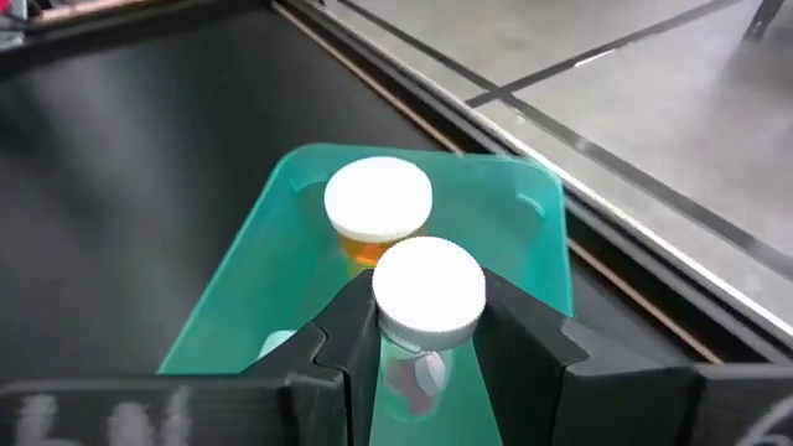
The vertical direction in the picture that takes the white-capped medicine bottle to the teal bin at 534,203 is up.
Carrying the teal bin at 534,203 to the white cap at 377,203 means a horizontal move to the left in the frame.
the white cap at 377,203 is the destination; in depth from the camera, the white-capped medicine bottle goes farther
